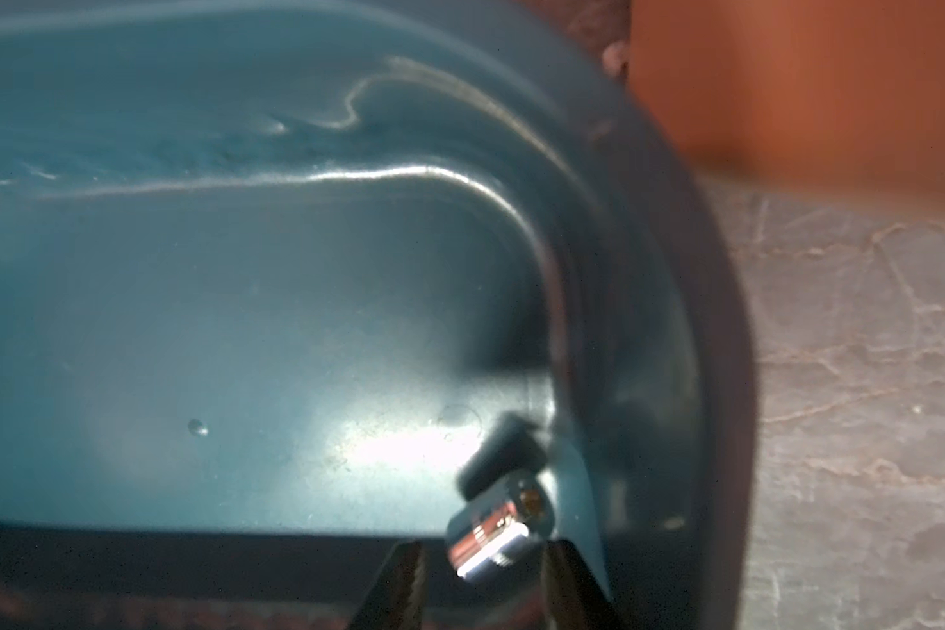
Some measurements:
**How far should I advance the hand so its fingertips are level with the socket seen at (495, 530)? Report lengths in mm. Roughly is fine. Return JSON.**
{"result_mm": 17}

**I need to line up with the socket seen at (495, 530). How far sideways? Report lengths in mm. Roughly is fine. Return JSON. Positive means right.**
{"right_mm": 4}

